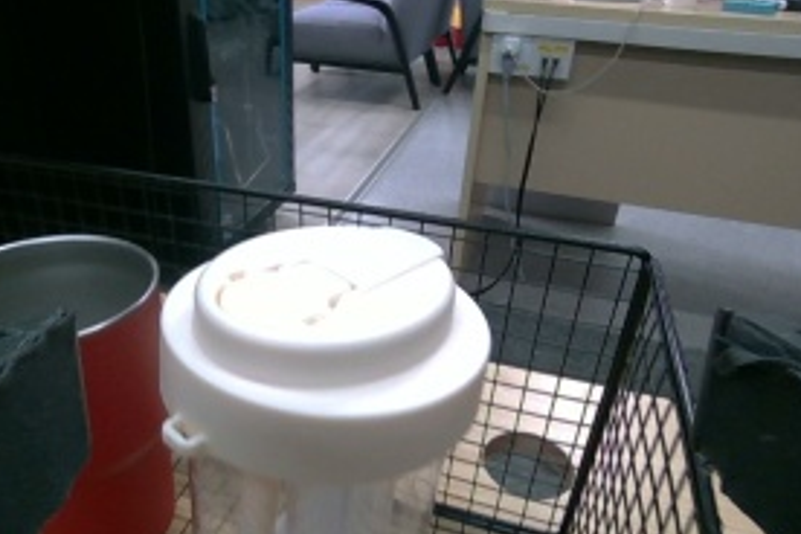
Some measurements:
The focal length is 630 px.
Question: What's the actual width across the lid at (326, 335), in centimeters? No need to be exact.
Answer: 8 cm

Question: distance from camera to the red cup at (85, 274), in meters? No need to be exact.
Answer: It's 0.27 m away.

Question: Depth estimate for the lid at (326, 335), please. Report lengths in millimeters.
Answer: About 137 mm from the camera.

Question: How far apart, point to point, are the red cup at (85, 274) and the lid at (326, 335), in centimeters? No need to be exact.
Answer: I'd say 17 cm.

